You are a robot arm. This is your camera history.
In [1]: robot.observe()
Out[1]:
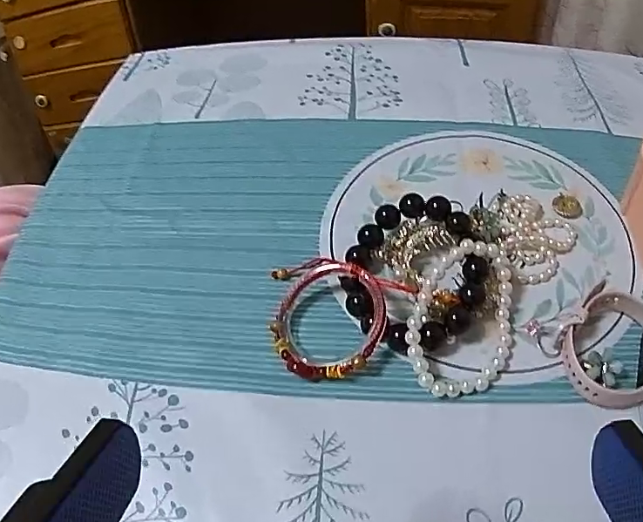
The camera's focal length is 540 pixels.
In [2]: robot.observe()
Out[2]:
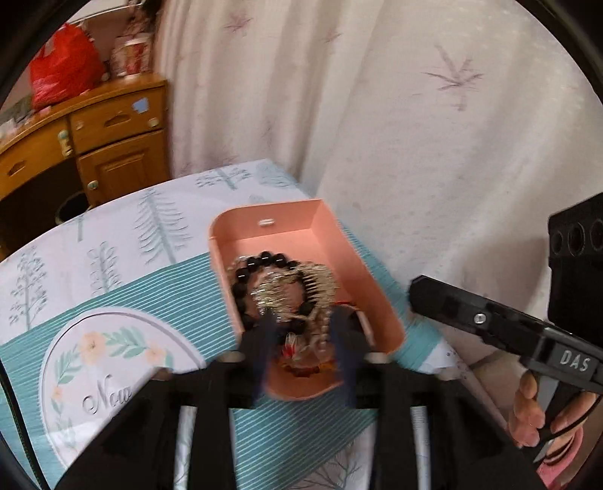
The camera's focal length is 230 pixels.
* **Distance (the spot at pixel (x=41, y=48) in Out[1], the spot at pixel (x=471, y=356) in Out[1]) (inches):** 45.8
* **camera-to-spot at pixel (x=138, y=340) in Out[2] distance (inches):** 6.0
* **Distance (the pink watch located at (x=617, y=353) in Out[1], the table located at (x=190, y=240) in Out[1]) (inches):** 10.3
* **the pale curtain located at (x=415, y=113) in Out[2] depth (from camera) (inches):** 6.7
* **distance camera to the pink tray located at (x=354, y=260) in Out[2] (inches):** 8.8
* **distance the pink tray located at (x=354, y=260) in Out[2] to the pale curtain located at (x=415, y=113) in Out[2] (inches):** 6.3
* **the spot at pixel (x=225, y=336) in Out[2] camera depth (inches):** 7.1
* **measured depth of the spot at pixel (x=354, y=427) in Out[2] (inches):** 6.1
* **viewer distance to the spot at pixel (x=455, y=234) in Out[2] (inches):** 8.1
